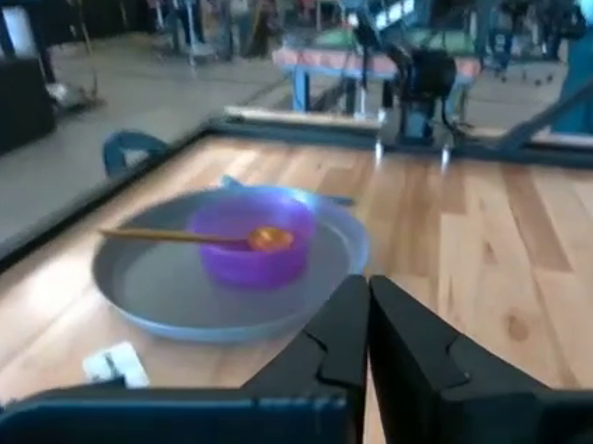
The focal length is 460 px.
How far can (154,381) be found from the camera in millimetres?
334

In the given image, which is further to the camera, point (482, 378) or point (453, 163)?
point (453, 163)

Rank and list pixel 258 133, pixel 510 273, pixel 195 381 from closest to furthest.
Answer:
1. pixel 195 381
2. pixel 510 273
3. pixel 258 133

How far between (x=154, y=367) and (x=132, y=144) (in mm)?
442

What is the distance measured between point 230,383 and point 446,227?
1.041 ft

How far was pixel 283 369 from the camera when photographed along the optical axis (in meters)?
0.063

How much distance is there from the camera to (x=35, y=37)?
3728 millimetres

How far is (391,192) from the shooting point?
614 mm

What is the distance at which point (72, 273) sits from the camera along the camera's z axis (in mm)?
457

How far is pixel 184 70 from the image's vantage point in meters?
5.076

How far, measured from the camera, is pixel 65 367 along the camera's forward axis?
350mm

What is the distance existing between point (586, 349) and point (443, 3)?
415 millimetres

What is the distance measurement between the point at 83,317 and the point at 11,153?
344.2 cm

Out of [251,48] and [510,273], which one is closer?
[510,273]

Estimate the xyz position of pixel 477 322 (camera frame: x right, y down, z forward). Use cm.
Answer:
(15.5, 8.6, 37.7)

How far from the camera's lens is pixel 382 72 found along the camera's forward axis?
1.555 metres

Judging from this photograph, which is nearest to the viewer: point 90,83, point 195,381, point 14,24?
point 195,381

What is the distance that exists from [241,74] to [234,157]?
14.917 feet

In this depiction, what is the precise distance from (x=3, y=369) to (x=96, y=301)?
0.281ft

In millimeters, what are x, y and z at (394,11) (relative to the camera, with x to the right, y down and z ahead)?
(128, -274, 579)

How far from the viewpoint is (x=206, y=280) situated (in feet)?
1.442

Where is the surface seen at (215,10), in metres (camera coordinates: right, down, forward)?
(-0.892, -2.348, 5.087)

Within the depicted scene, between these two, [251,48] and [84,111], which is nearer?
[84,111]
